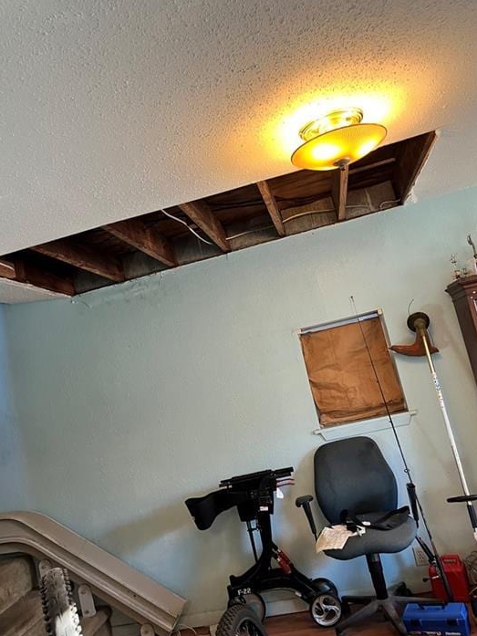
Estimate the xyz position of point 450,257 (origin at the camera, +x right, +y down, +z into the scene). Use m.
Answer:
(1.40, -0.40, 3.42)

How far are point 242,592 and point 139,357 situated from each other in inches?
67.3

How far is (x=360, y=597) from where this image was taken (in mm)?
3159

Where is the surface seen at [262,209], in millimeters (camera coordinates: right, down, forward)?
(162, -743, 3515)

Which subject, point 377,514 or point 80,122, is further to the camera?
point 377,514

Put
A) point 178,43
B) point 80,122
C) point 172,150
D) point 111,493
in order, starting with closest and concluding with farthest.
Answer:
point 178,43 → point 80,122 → point 172,150 → point 111,493

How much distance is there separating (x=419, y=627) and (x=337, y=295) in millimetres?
1992

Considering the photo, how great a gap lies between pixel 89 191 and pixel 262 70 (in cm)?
93

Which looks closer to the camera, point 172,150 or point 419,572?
point 172,150

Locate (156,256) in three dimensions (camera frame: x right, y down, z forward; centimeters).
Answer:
(-54, -40, 339)

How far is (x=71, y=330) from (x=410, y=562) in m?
2.84

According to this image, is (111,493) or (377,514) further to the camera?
(111,493)

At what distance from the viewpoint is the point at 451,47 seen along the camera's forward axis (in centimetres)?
173

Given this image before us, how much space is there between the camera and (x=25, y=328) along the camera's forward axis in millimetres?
3939

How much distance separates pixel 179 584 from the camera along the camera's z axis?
355cm

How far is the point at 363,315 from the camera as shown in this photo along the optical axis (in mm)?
3522

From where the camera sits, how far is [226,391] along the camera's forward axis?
3.62 meters

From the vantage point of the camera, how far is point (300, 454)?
11.5 feet

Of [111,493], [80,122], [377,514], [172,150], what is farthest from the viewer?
[111,493]

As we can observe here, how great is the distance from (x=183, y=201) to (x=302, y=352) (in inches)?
59.4

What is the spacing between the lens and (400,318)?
345cm

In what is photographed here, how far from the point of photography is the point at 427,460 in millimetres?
3324

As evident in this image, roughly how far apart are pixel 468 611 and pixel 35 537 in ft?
9.19
